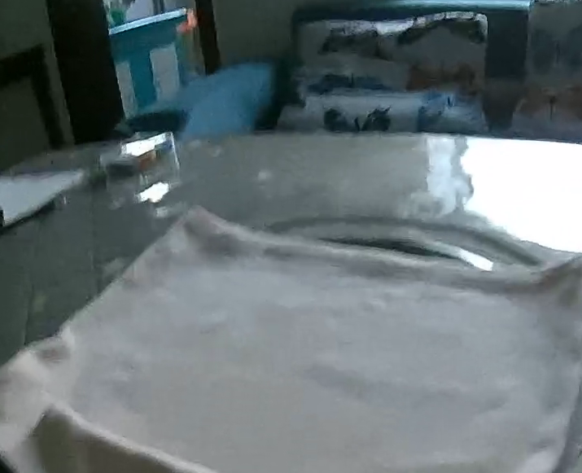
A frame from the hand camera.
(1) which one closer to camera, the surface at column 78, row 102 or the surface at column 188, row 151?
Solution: The surface at column 188, row 151.
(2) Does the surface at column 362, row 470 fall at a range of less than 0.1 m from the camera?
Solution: Nope.
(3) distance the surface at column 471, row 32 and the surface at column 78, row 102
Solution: 1.857 m.
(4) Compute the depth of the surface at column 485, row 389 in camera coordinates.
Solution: 0.249 m.
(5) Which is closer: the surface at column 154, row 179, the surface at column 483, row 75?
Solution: The surface at column 154, row 179.
